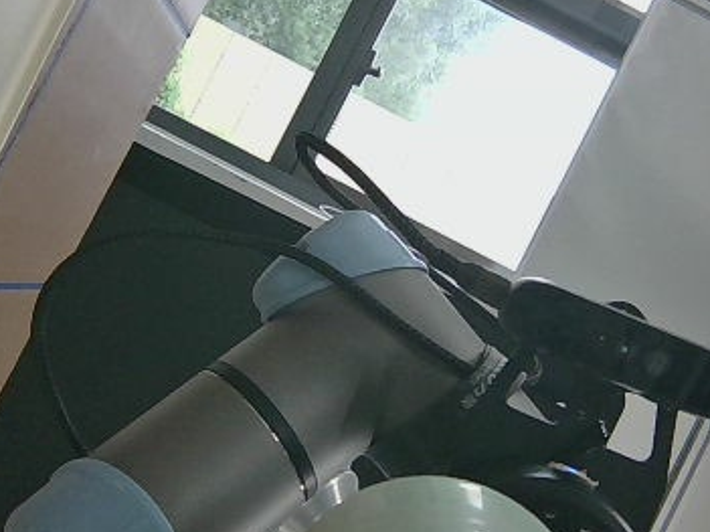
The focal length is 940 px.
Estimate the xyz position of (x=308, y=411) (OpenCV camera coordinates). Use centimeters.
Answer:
(-2.0, 6.4, 41.3)

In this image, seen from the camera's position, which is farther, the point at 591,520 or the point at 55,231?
the point at 55,231

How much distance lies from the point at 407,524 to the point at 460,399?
0.789 ft

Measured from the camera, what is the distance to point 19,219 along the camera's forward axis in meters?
1.06

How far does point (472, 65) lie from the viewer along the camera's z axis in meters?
2.72

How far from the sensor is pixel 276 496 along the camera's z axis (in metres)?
0.40

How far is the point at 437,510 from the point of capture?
17.2cm

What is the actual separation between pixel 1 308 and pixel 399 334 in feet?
2.81

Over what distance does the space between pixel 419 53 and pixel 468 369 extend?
241.6 cm

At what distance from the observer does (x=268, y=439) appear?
0.40m

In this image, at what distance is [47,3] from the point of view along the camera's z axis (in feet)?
2.80

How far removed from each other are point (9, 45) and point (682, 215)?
1993 mm

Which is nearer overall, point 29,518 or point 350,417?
point 29,518

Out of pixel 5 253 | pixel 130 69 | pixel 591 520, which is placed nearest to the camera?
pixel 591 520

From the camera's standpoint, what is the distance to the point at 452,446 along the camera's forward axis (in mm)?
398

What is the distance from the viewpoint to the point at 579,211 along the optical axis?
2.47m

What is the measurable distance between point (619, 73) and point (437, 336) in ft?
7.25

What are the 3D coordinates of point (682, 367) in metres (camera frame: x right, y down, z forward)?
(0.116, 0.036, 0.331)

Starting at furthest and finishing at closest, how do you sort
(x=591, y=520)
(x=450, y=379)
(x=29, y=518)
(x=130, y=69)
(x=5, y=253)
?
(x=130, y=69)
(x=5, y=253)
(x=450, y=379)
(x=29, y=518)
(x=591, y=520)

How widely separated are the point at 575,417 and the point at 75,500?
201 millimetres

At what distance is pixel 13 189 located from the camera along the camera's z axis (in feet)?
3.30

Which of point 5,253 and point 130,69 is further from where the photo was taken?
point 130,69

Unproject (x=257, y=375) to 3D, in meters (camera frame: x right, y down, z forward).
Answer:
(-0.043, 0.048, 0.419)
